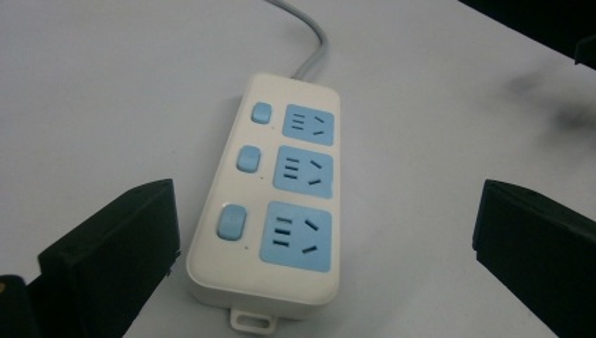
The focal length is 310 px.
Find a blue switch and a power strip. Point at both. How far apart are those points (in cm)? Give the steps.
Blue switch: at (231, 227), depth: about 14.9 cm
Power strip: at (263, 257), depth: about 14.3 cm
Offset across the image: about 2.1 cm
Depth offset = 14.9 - 14.3 = 0.6 cm
Distance = sqrt(offset across the image^2 + depth offset^2) = sqrt(2.1^2 + 0.6^2) = 2.2 cm
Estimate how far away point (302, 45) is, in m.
0.334
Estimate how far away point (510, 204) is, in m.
0.074
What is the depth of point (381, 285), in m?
0.177
